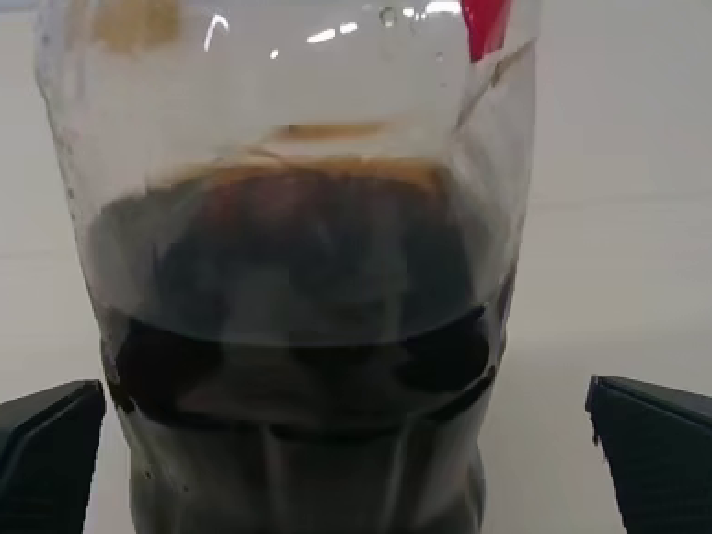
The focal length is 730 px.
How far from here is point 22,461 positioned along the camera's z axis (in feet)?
0.227

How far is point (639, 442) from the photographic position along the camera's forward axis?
0.092m

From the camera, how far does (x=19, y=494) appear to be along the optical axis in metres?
0.067

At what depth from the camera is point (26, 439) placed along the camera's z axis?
0.233ft

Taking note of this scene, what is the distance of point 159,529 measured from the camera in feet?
0.388
